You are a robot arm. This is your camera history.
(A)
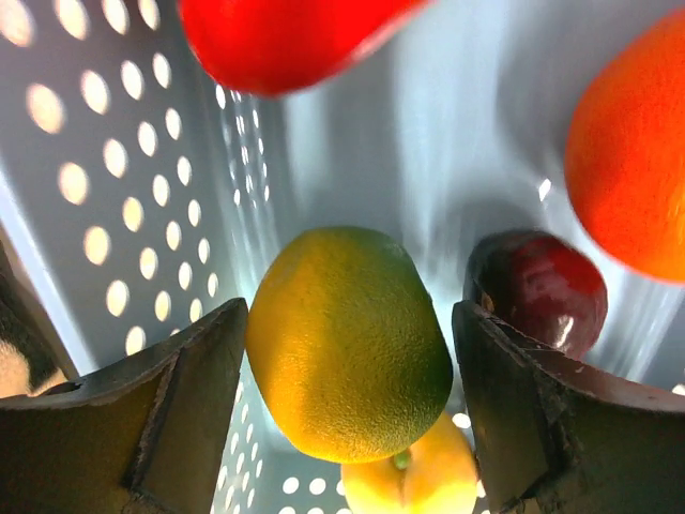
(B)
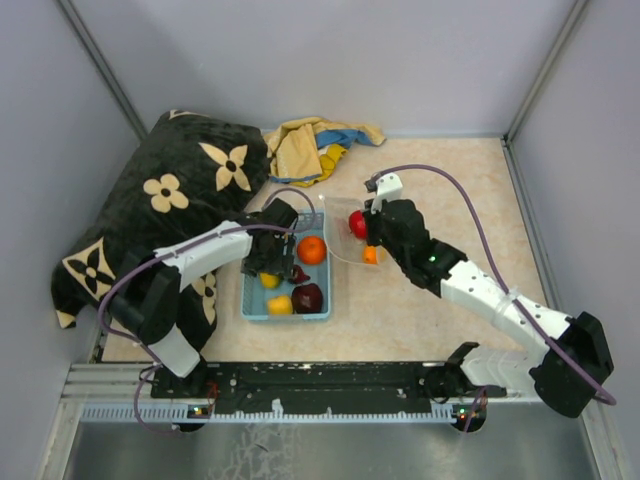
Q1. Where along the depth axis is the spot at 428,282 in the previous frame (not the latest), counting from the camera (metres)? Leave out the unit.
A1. 0.176

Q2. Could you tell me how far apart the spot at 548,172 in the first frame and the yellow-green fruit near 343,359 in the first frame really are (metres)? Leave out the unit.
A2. 0.099

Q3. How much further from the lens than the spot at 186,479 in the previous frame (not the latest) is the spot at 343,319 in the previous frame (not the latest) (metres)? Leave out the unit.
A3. 0.025

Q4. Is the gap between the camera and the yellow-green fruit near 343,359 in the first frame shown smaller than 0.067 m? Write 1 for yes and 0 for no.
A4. 0

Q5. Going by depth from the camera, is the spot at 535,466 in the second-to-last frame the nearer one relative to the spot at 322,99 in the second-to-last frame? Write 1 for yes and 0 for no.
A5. 1

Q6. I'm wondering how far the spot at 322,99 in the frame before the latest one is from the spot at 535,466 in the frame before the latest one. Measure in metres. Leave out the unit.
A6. 0.119

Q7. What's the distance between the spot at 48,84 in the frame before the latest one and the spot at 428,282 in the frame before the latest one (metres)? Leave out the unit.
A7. 0.140

